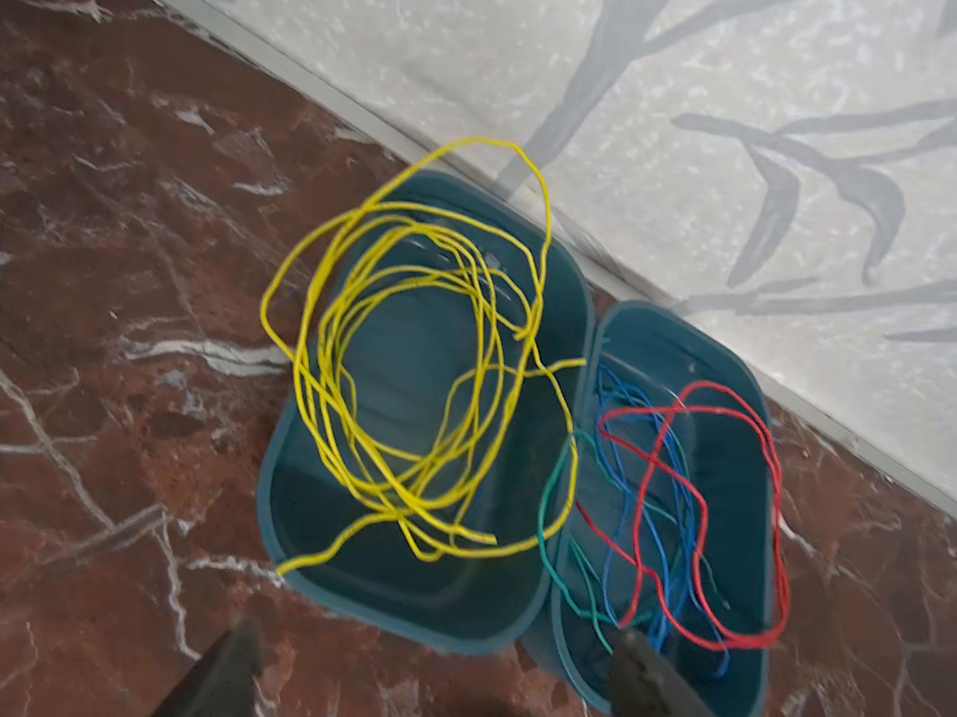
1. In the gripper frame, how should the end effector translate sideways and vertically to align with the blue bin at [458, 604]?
right by 1.9 cm; down by 18.5 cm
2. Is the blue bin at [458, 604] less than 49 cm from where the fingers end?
yes
